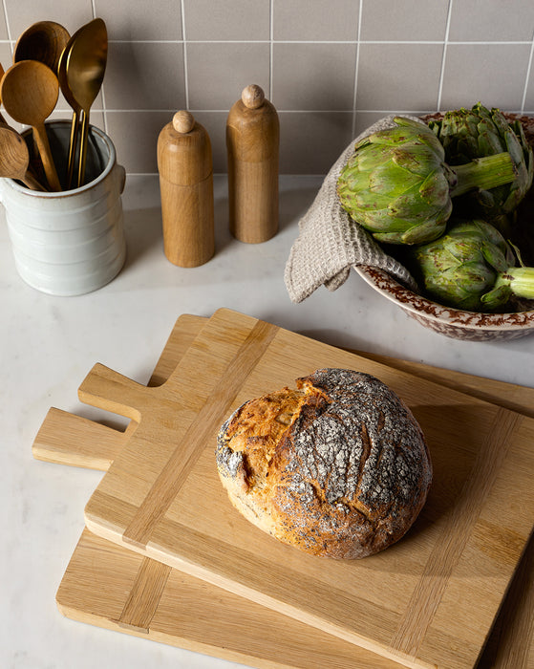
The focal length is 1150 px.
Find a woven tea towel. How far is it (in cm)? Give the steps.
Position in the image: (336, 238)
Edges: (300, 301), (376, 121)
Size in pixels = √((376 - 300)² + (301 - 121)²) = 195 px
True size ≈ 20.0 cm
Distance = focal length · true size / size in pixels = 1150 · 20.0 / 195 = 117.9 cm
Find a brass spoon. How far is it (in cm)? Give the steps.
Position in the image: (86, 75)
Edges: (78, 186), (96, 18)
Size in pixels = √((96 - 78)² + (186 - 18)²) = 169 px
True size ≈ 17.9 cm
Distance = focal length · true size / size in pixels = 1150 · 17.9 / 169 = 121.8 cm
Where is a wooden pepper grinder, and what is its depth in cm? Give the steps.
Position in the image: (253, 167)
Edges: (251, 85), (253, 242)
Size in pixels = √((253 - 251)² + (242 - 85)²) = 157 px
True size ≈ 17.2 cm
Distance = focal length · true size / size in pixels = 1150 · 17.2 / 157 = 126.0 cm
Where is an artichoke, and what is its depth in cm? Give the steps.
Position in the image: (410, 182)
Edges: (337, 191), (513, 168)
Size in pixels = √((513 - 337)² + (191 - 168)²) = 177 px
True size ≈ 17.4 cm
Distance = focal length · true size / size in pixels = 1150 · 17.4 / 177 = 113.1 cm
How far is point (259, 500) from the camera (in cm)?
102.9
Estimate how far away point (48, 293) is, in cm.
129.0
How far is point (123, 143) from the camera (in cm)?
138.4
